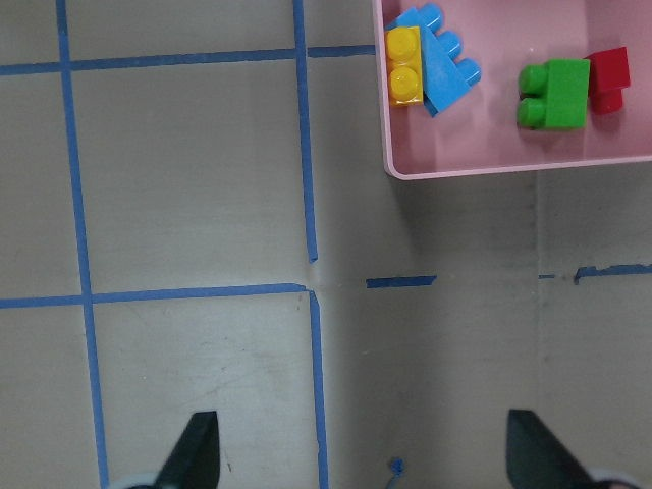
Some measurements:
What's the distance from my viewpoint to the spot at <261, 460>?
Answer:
Its depth is about 51.3 cm.
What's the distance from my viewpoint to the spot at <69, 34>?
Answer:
Its depth is about 47.6 cm.
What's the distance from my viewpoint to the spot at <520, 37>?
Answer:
Its depth is about 47.4 cm.
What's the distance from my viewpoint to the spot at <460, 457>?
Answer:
Its depth is about 51.3 cm.
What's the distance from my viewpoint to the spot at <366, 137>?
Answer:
Its depth is about 48.4 cm.
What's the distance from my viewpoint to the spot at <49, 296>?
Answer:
Its depth is about 49.8 cm.
